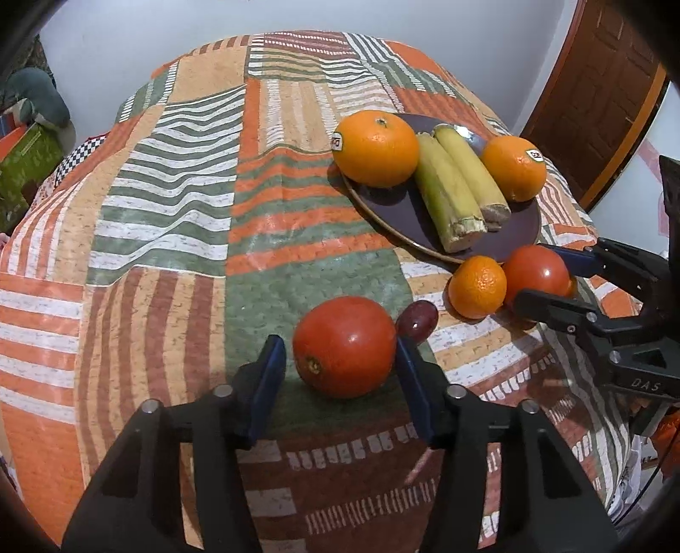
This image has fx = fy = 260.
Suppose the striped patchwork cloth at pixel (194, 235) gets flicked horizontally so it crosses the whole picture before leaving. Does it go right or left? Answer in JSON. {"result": "right"}
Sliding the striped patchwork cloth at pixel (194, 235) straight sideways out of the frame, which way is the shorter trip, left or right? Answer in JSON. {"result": "left"}
